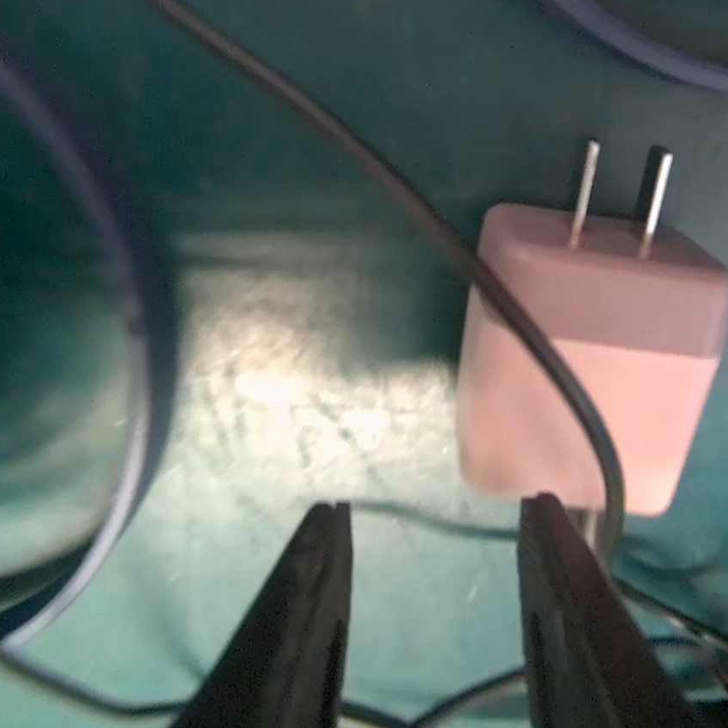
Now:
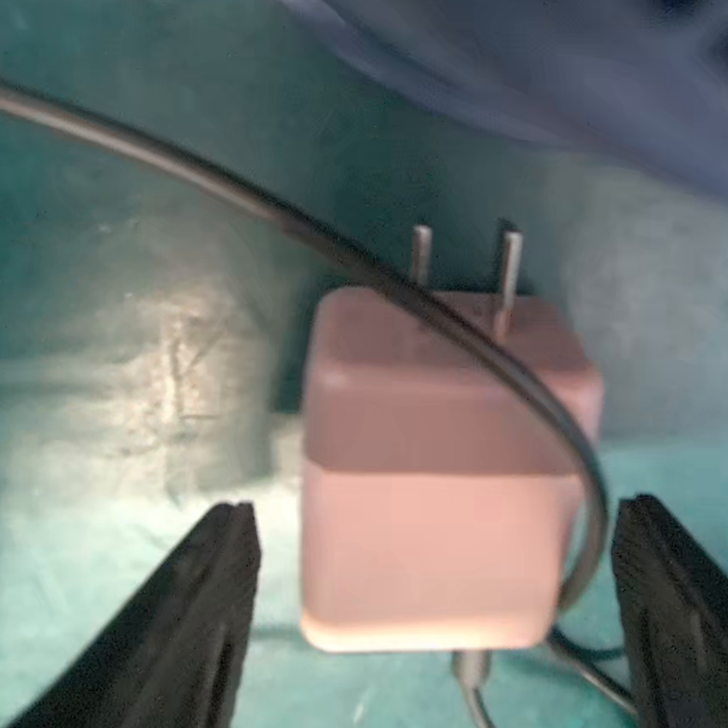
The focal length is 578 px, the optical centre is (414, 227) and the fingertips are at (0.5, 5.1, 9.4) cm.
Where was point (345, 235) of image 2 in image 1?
[522, 149]
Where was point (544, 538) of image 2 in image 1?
[681, 413]
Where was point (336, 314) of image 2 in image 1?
[505, 217]
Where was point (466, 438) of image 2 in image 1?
[620, 313]
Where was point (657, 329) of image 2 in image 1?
out of view
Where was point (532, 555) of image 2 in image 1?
[667, 426]
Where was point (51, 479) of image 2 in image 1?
[248, 344]
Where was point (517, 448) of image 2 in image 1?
[664, 328]
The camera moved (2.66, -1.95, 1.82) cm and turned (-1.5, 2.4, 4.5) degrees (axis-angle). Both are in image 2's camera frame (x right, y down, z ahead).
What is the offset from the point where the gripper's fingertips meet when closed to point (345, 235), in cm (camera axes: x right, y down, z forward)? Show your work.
Same point in image 1: (522, 149)
Lens distortion: small
With the camera's turn undone = (522, 149) rotated by (1.5, -2.4, -4.5) degrees = (491, 127)
Parallax in x = 491 - 345 = 146 px
Pixels from centre = 491 - 414 = 77 px
Depth = (focal length * move right - pixels from centre * move ahead) / parallax = (578 * 2.66 - 77 * 1.82) / 146 = (1537.48 - 140.14) / 146 = 1397.34 / 146 = 9.6 cm
Right of the camera = (x - centre x) * depth / focal length = (345 - 414) * 9.6 / 578 = -1.1 cm
Down from the camera = (y - centre y) * depth / focal length = (235 - 227) * 9.6 / 578 = 0.1 cm
From the fingertips = (right, down, depth) - fingertips = (-1.1, 0.1, 9.6) - (0.5, 5.1, 9.4) = (-1.6, -5.0, 0.2) cm
Between the fingers? no
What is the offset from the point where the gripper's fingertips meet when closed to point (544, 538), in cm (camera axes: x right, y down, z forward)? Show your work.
Same point in image 1: (681, 413)
Lens distortion: small
With the camera's turn undone = (681, 413) rotated by (1.5, -2.4, -4.5) degrees = (663, 373)
Parallax in y = 373 - 538 = -165 px
Pixels from centre = 373 - 227 = 146 px
Depth = (focal length * move down - pixels from centre * move ahead) / parallax = (578 * (-1.95) - 146 * 1.82) / (-165) = (-1127.1 - 265.72) / (-165) = -1392.82 / (-165) = 8.4 cm
Right of the camera ~ 1.9 cm
Down from the camera ~ 4.3 cm
From the fingertips = (right, down, depth) - fingertips = (1.9, 4.3, 8.4) - (0.5, 5.1, 9.4) = (1.4, -0.8, -1.0) cm
Between the fingers? maybe
